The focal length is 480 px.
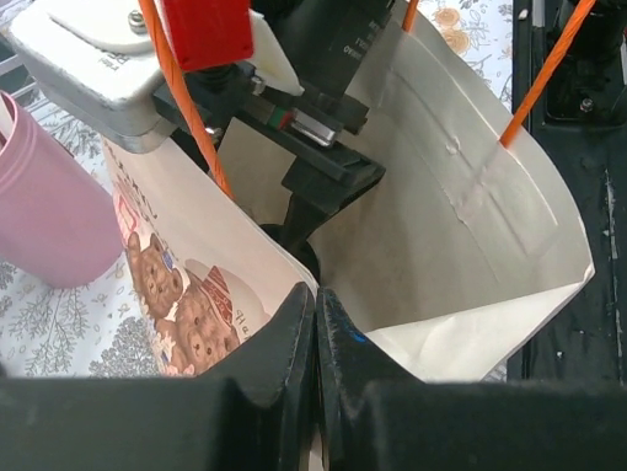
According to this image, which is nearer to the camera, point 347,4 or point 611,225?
point 347,4

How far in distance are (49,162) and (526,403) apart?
1.353ft

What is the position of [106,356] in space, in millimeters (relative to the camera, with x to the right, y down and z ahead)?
(-180, 105, 419)

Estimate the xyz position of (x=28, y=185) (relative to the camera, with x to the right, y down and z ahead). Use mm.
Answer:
(-212, -37, 359)

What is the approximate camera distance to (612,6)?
15.63 inches

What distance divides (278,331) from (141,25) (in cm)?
8.5

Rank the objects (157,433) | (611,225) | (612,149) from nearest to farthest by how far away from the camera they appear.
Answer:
(157,433)
(611,225)
(612,149)

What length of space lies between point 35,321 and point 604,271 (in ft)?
1.64

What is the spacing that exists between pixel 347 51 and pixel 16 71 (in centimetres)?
55.4

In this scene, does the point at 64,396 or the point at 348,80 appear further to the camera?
the point at 348,80

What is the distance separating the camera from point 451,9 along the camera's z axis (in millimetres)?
543

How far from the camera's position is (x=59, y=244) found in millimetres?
409

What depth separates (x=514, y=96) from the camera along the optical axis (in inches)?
18.54

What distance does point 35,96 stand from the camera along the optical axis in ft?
1.97

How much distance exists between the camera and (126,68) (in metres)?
0.12

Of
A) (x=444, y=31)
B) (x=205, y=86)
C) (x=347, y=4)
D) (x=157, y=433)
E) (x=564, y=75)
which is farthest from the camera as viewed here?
(x=444, y=31)

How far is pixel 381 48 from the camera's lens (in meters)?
0.23

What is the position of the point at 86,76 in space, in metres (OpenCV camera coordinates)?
(-0.058, -0.040, 0.122)

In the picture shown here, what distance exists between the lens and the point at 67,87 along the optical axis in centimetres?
12.8

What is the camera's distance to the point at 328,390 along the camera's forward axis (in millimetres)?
71

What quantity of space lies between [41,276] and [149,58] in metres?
0.38

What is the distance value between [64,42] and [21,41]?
10mm

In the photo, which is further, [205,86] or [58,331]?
[58,331]
